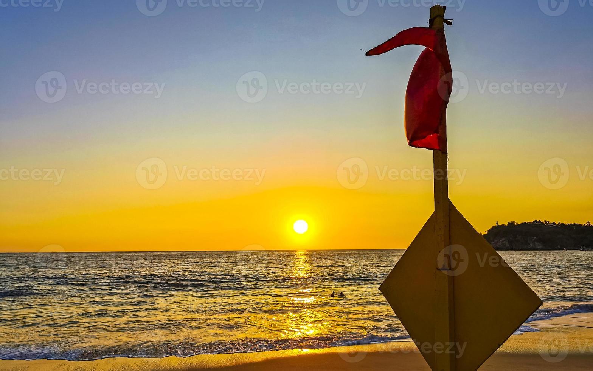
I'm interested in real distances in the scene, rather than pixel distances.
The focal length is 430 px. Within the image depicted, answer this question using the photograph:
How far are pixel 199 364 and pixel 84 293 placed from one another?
25.4 m

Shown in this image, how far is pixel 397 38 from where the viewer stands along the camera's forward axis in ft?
9.94

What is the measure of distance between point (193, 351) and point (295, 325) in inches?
211

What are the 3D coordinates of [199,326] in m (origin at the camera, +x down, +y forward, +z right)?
(5.39, 16.38, -3.70)

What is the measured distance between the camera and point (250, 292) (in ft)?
105

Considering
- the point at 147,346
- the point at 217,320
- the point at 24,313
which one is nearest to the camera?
the point at 147,346

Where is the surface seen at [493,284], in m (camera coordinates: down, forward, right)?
(0.62, 2.70, 1.24)

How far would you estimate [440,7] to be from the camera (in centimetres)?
298

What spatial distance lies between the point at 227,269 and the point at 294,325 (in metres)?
47.2

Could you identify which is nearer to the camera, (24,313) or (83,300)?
(24,313)

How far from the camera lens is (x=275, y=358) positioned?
10891 mm

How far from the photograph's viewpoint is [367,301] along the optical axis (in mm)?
24250

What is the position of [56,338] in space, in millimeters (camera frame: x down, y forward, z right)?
(5179, 14539, -8137)

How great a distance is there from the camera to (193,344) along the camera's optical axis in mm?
13031

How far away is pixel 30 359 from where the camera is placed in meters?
11.6

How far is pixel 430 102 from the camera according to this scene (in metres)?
2.89

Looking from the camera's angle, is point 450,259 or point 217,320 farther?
point 217,320

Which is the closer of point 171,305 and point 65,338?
point 65,338

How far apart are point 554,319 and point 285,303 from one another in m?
13.2

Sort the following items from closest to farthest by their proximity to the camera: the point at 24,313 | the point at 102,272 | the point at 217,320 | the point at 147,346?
the point at 147,346, the point at 217,320, the point at 24,313, the point at 102,272

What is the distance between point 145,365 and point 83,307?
629 inches

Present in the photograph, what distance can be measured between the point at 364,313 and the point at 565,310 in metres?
9.19

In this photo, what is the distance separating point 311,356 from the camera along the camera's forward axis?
36.3 feet
